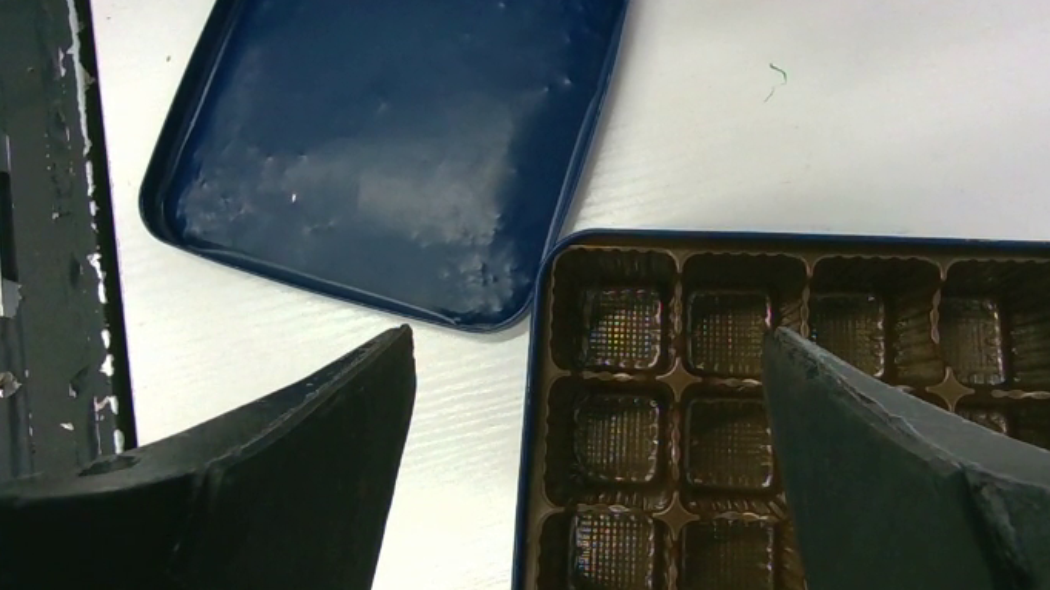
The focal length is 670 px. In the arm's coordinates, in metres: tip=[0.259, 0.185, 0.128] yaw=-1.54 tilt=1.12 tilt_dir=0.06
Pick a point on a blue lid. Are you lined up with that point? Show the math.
Blue lid: pixel (381, 124)
Going straight down, the gripper lands at: (603, 368)
Error right in the picture ≈ -0.100 m
Error up in the picture ≈ 0.112 m
Picture right, in the arm's axes = (cos(yaw), sin(yaw)) = (cos(-1.54), sin(-1.54)) = (0.031, -1.000)
Picture up, in the arm's axes = (-sin(yaw), cos(yaw)) = (1.000, 0.031)
Move = error right · picture right + error up · picture up = -0.100 · (0.031, -1.000) + 0.112 · (1.000, 0.031) = (0.109, 0.103) m
Target = tip + move = (0.259, 0.185) + (0.109, 0.103) = (0.368, 0.288) m
Distance to move = √(0.109² + 0.103²) = 0.150 m
Lined up (within 0.02 m)? 0.150 ≥ 0.02, so no
